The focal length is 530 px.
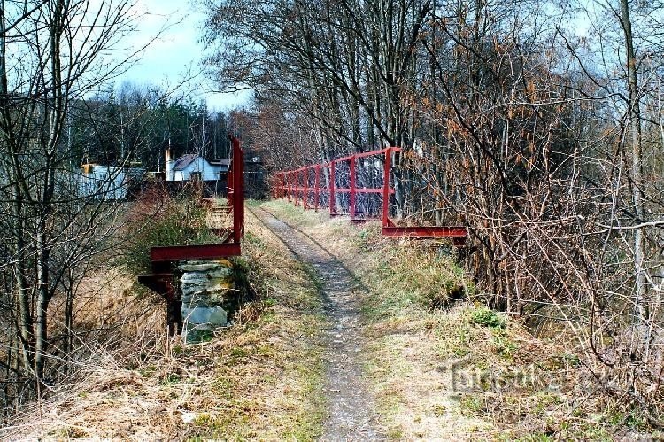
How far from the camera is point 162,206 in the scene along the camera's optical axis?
28.2ft

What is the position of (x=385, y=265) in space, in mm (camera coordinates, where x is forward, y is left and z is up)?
(8695, -876, -724)

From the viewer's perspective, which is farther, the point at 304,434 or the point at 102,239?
the point at 102,239

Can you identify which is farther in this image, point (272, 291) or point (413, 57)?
point (413, 57)

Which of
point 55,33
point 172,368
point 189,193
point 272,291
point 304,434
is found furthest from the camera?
point 189,193

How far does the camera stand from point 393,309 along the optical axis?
22.5ft

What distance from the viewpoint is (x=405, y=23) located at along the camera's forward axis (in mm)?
11188

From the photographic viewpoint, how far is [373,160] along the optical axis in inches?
537

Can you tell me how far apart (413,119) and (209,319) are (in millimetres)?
6869

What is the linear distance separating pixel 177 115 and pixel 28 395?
7.11 metres

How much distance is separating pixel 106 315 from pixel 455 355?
6635 millimetres

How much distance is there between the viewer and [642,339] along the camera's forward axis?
3.90 m

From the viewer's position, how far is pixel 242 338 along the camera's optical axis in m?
5.85

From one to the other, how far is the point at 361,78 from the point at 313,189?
4.61 m

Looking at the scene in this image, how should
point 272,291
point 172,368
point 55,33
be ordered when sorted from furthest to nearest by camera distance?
1. point 272,291
2. point 55,33
3. point 172,368

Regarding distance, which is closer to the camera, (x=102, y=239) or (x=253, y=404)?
(x=253, y=404)

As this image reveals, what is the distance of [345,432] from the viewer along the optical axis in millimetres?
3945

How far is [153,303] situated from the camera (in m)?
8.84

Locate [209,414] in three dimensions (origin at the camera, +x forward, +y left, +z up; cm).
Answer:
(408, 94, -148)

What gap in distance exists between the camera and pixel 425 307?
6641mm

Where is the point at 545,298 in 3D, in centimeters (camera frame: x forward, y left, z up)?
(618, -249, -91)

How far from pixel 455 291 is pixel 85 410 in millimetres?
4503

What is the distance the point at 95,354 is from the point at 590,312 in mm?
4139
